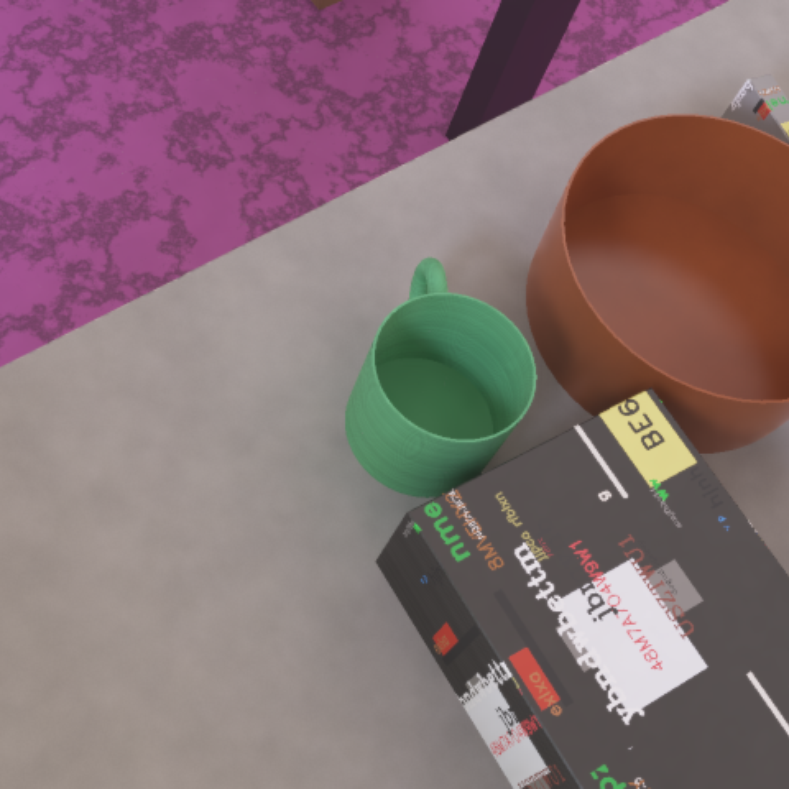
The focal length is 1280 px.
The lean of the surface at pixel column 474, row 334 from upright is 0 degrees.
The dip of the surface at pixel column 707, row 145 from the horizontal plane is 87 degrees.
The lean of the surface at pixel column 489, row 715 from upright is 0 degrees.
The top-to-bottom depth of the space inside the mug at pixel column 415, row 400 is 64mm.
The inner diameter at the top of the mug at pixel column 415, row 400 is 76mm.
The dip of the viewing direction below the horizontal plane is 60 degrees.
